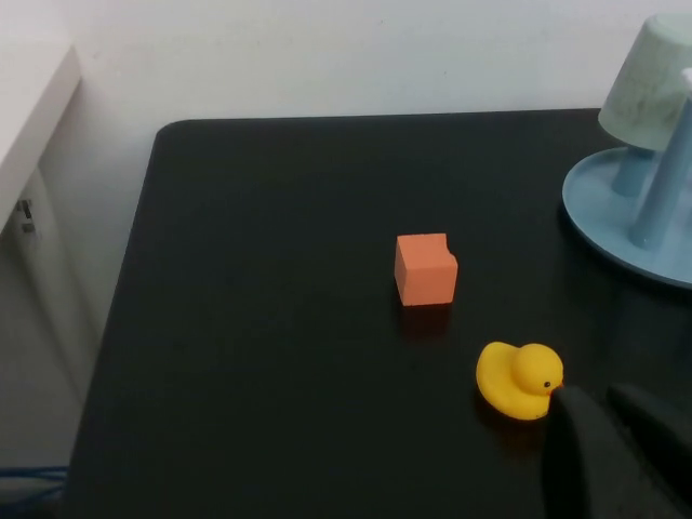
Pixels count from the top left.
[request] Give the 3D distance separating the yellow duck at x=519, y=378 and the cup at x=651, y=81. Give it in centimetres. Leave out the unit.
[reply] 28.0
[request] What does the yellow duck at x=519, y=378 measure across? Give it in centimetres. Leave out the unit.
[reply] 5.2
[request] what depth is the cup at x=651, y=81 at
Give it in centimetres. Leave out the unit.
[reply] 52.6
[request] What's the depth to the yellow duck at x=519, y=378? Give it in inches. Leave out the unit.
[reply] 16.1
